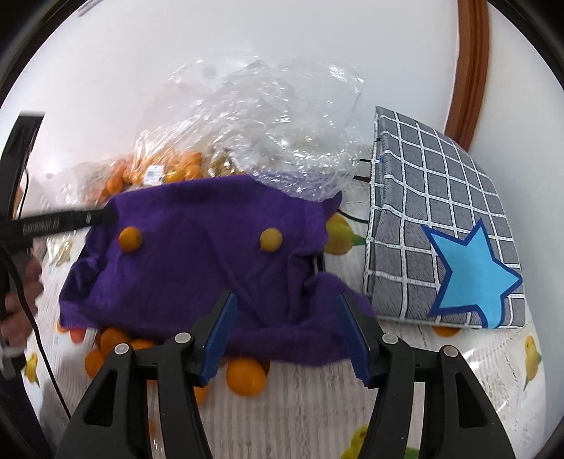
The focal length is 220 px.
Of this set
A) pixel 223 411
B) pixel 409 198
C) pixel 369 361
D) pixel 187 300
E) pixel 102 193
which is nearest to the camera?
pixel 369 361

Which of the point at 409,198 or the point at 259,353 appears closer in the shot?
the point at 259,353

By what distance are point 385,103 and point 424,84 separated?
11.4cm

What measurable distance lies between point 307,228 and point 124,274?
0.235 meters

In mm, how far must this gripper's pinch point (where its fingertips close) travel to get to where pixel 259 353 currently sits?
63

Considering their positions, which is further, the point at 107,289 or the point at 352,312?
the point at 107,289

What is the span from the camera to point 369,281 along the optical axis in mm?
192

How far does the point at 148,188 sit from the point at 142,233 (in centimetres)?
7.2

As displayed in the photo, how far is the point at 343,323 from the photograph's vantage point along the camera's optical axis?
98 mm

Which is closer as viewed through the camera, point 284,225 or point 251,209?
point 284,225

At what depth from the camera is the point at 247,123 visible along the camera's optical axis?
0.942ft

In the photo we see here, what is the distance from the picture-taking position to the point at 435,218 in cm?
22.5

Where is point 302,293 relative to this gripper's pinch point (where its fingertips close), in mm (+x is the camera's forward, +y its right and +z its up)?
(63, 14, -12)

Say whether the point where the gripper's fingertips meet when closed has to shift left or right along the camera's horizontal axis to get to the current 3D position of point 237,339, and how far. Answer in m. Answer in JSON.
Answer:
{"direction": "left", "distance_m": 0.037}

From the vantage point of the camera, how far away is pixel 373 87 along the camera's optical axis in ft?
1.088

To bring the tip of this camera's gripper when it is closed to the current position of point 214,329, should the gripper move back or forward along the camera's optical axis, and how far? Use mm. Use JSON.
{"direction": "back", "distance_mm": 48}

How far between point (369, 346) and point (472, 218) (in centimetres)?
27.6

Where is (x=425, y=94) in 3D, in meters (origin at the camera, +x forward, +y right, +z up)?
(0.323, 0.308, 0.322)

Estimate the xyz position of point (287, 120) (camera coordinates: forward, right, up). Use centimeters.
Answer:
(26.5, 0.2, 16.4)

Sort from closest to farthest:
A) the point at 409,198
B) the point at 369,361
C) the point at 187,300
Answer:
the point at 369,361, the point at 187,300, the point at 409,198

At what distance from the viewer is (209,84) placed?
0.296m

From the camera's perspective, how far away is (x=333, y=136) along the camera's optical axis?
24.3cm

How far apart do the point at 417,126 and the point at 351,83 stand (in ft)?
0.577

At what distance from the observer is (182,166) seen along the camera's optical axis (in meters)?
0.323

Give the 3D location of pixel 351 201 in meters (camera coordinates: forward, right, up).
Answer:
(0.287, 0.090, 0.054)

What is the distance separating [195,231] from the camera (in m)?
0.260

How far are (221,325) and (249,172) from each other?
8.99 inches
